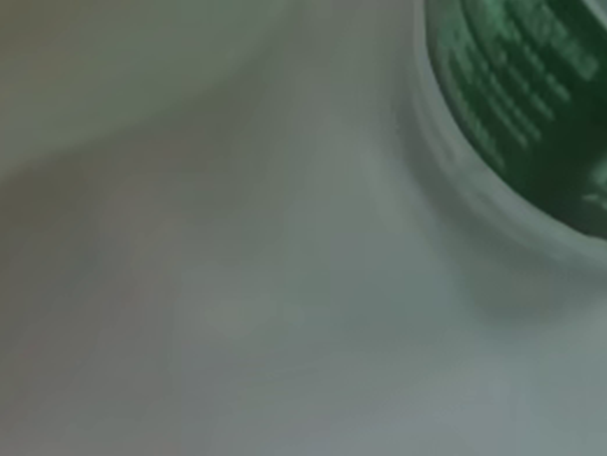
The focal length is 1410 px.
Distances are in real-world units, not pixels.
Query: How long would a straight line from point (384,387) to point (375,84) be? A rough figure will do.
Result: Around 4 cm, point to point.
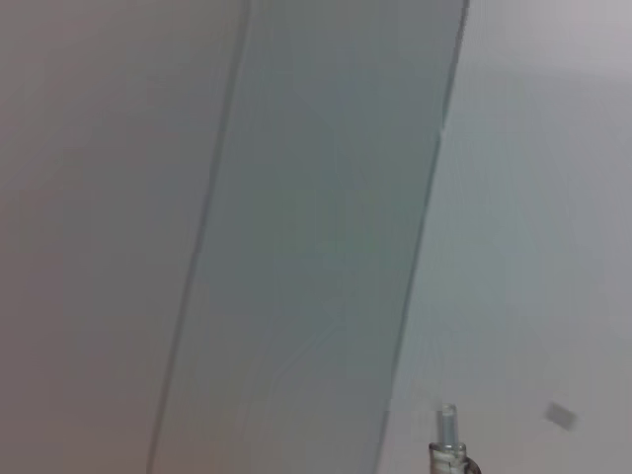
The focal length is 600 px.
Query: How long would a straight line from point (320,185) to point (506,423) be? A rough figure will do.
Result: Around 36 cm, point to point.
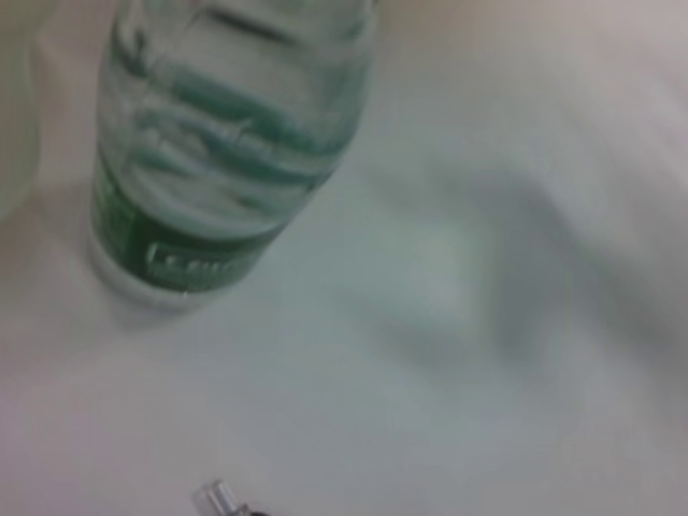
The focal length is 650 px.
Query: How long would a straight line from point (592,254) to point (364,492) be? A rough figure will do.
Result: Around 17 cm, point to point.
